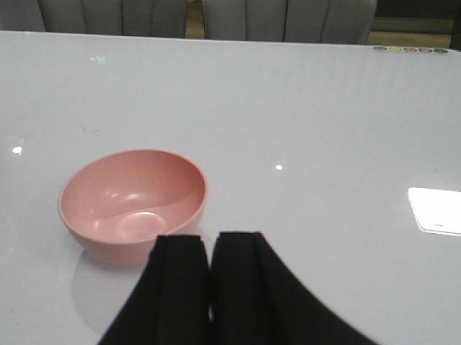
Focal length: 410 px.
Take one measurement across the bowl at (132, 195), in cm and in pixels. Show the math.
Real size: about 13.0 cm
Edges: (75, 237), (195, 165)
Apparent size = sqrt((195 - 75)^2 + (237 - 165)^2) = 140 px
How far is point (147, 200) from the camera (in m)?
0.426
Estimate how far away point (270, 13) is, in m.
1.240
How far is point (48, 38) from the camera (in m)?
0.902
